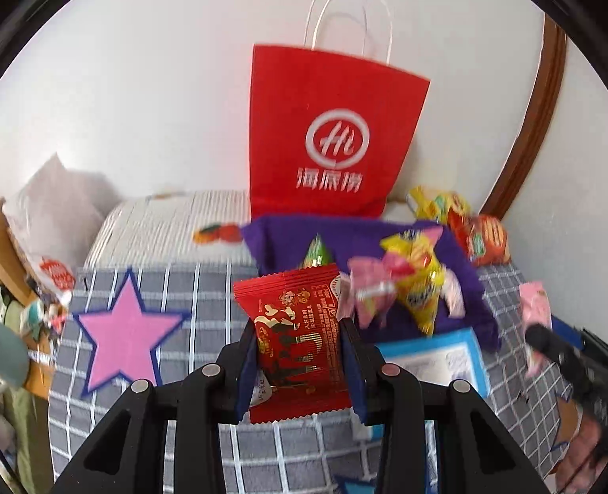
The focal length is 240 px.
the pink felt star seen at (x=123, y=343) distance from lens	212 mm
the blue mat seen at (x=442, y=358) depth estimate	199 mm
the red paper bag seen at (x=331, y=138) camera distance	287 mm
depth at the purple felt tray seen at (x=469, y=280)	319 mm
